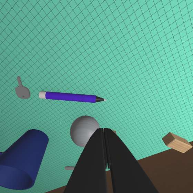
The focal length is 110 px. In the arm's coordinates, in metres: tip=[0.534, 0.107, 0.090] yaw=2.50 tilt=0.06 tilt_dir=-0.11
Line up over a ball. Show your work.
Ball: at (83, 130)
Spot straight below the gripper: (101, 84)
Gap right in the image ≈ -0.031 m
Gap up in the image ≈ -0.068 m
Image right, in the arm's axes = (cos(yaw), sin(yaw)) = (cos(2.50), sin(2.50)) = (-0.801, 0.598)
Image up, in the arm's axes = (-sin(yaw), cos(yaw)) = (-0.598, -0.801)
Move = gap right × image right + gap up × image up = -0.031 × (-0.801, 0.598) + (-0.068) × (-0.598, -0.801) = (0.065, 0.036) m
Goal = tip + move = (0.534, 0.107) + (0.065, 0.036) = (0.599, 0.143) m
Distance to move = √(0.065² + 0.036²) = 0.074 m
Lined up before the move (within 0.02 m)? 0.074 ≥ 0.02, so no
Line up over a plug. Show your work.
Plug: at (69, 168)
Spot straight below the gripper: (101, 84)
Gap right in the image ≈ -0.086 m
Gap up in the image ≈ -0.273 m
Image right, in the arm's axes = (cos(yaw), sin(yaw)) = (cos(2.50), sin(2.50)) = (-0.801, 0.598)
Image up, in the arm's axes = (-sin(yaw), cos(yaw)) = (-0.598, -0.801)
Move = gap right × image right + gap up × image up = -0.086 × (-0.801, 0.598) + (-0.273) × (-0.598, -0.801) = (0.232, 0.167) m
Goal = tip + move = (0.534, 0.107) + (0.232, 0.167) = (0.766, 0.274) m
Distance to move = √(0.232² + 0.167²) = 0.286 m
Lined up before the move (within 0.02 m)? 0.286 ≥ 0.02, so no
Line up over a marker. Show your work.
Marker: at (70, 96)
Spot straight below the gripper: (101, 84)
Gap right in the image ≈ -0.060 m
Gap up in the image ≈ -0.022 m
Image right, in the arm's axes = (cos(yaw), sin(yaw)) = (cos(2.50), sin(2.50)) = (-0.801, 0.598)
Image up, in the arm's axes = (-sin(yaw), cos(yaw)) = (-0.598, -0.801)
Move = gap right × image right + gap up × image up = -0.060 × (-0.801, 0.598) + (-0.022) × (-0.598, -0.801) = (0.061, -0.018) m
Goal = tip + move = (0.534, 0.107) + (0.061, -0.018) = (0.595, 0.089) m
Distance to move = √(0.061² + (-0.018)²) = 0.064 m
Lined up before the move (within 0.02 m)? 0.064 ≥ 0.02, so no
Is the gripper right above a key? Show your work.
Key: at (22, 90)
Spot straight below the gripper: (101, 84)
Gap right in the image ≈ -0.159 m
Gap up in the image ≈ -0.016 m
Image right, in the arm's axes = (cos(yaw), sin(yaw)) = (cos(2.50), sin(2.50)) = (-0.801, 0.598)
Image up, in the arm's axes = (-sin(yaw), cos(yaw)) = (-0.598, -0.801)
Move = gap right × image right + gap up × image up = -0.159 × (-0.801, 0.598) + (-0.016) × (-0.598, -0.801) = (0.137, -0.082) m
Goal = tip + move = (0.534, 0.107) + (0.137, -0.082) = (0.671, 0.025) m
Distance to move = √(0.137² + (-0.082)²) = 0.160 m
Lined up (within 0.02 m)? 0.160 ≥ 0.02, so no
